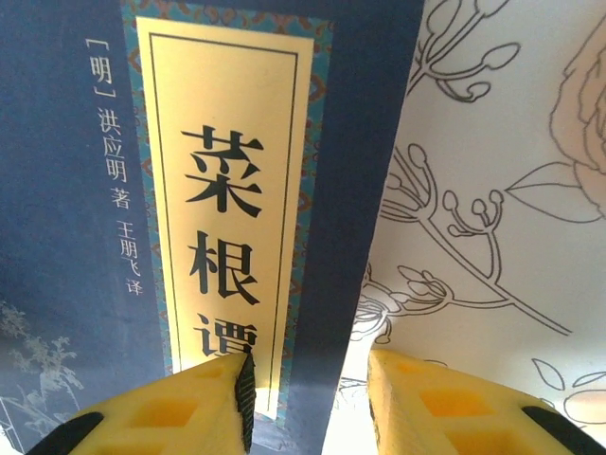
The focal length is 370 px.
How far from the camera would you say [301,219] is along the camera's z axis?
0.069 metres

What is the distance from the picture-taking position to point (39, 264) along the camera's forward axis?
3.76 inches

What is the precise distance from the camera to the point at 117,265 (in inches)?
3.42

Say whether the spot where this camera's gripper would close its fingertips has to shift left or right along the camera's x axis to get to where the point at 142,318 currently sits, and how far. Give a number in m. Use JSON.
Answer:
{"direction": "left", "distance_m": 0.043}

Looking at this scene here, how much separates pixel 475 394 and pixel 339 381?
0.127ft

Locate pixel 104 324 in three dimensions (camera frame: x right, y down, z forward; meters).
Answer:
(-0.054, 0.026, 0.099)

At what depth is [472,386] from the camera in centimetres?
7.0

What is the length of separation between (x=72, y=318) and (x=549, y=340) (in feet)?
0.387

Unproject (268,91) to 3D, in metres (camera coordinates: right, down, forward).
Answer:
(-0.006, -0.022, 0.059)

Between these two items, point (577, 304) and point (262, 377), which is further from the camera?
point (262, 377)

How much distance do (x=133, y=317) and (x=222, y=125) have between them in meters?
0.059

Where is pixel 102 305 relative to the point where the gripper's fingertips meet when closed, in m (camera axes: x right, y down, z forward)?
(-0.054, -0.015, 0.002)

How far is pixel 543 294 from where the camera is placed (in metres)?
0.072

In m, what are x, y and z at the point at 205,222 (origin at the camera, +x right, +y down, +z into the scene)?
(-0.020, -0.001, 0.074)

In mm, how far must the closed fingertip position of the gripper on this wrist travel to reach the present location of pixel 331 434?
31

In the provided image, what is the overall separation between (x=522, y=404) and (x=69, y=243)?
10.1 cm

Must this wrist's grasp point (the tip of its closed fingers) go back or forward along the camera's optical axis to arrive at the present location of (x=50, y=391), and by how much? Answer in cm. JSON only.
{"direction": "forward", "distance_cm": 3.0}

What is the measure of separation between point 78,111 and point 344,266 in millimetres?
60

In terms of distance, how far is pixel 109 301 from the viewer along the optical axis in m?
0.094

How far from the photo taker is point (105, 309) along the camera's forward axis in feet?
0.314

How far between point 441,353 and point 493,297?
19 millimetres

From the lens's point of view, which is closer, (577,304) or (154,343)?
(577,304)

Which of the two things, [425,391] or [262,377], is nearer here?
[425,391]

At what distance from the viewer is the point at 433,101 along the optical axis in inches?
2.44

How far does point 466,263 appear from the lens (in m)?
0.074
